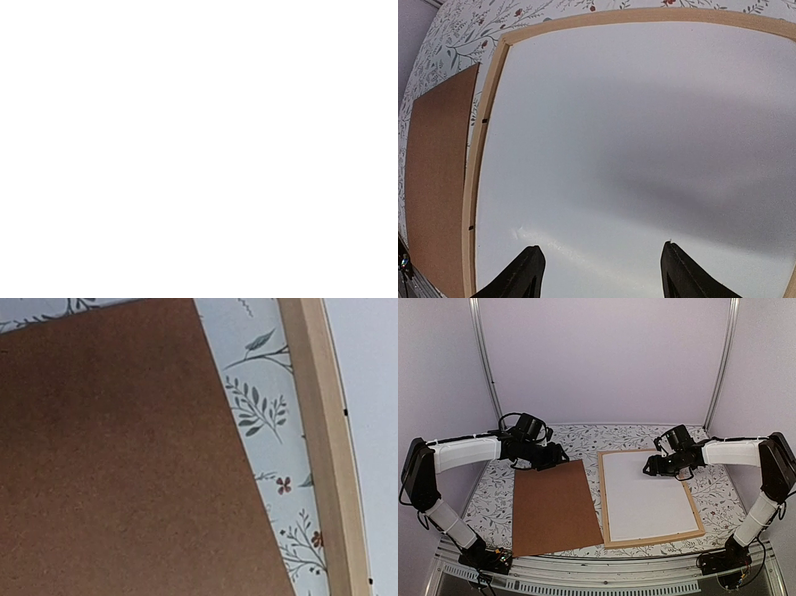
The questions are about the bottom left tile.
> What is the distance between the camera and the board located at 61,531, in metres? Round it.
0.20 metres, roughly.
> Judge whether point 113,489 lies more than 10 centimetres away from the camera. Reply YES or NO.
YES.
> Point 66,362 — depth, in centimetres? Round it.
Maybe 20 centimetres.
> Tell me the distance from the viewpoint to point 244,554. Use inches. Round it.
It's 9 inches away.
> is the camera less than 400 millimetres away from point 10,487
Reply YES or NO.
YES.
